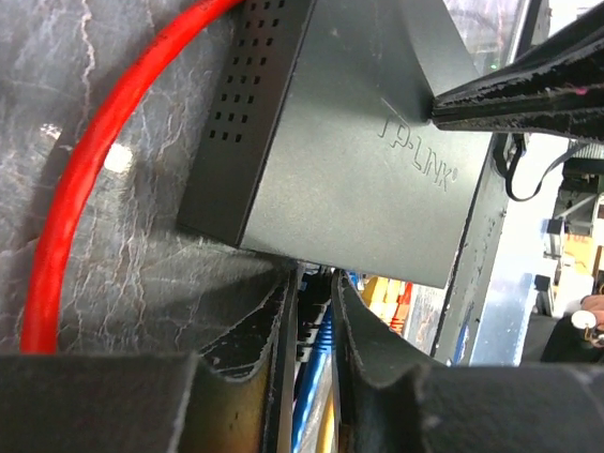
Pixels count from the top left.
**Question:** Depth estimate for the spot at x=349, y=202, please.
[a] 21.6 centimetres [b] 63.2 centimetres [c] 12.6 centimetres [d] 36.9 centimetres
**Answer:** [c] 12.6 centimetres

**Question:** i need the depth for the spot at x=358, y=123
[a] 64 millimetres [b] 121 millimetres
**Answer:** [b] 121 millimetres

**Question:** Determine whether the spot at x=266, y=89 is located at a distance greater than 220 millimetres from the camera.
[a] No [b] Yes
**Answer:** [a] No

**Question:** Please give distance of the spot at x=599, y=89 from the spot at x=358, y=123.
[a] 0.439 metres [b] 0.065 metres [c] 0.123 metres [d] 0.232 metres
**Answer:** [b] 0.065 metres

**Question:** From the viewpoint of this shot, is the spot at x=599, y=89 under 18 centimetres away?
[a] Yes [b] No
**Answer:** [a] Yes

